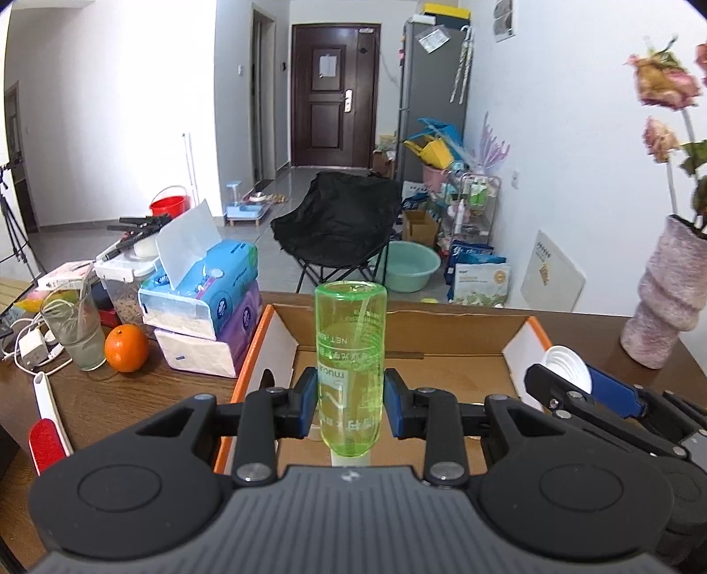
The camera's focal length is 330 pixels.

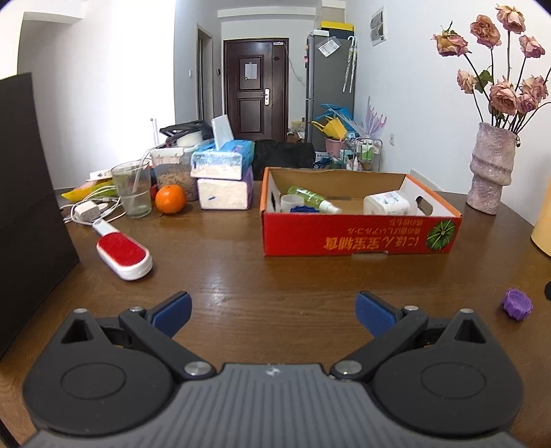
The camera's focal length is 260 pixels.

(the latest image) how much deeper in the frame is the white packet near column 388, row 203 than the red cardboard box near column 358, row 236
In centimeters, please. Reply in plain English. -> Around 5.6cm deeper.
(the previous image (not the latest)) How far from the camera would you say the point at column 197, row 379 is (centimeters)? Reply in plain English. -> It's roughly 36.3cm from the lens.
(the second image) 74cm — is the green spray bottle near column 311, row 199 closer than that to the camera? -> yes
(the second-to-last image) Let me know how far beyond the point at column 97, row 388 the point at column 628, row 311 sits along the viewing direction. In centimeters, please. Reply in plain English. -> I'd say 38.7cm.
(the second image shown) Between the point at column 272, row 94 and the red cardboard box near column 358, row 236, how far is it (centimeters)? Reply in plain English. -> 456.3cm or so.
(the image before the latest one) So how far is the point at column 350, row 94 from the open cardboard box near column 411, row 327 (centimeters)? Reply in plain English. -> Approximately 435.1cm.
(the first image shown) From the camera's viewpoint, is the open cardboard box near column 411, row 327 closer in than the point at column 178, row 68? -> yes
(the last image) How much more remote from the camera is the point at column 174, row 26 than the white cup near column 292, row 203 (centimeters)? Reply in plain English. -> 143.9cm farther.
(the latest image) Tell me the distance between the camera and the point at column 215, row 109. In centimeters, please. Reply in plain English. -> 384.5cm, roughly.
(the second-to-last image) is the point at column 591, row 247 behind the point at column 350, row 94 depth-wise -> no
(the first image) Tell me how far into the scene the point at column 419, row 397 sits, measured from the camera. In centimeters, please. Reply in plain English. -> It's roughly 10.6cm from the lens.
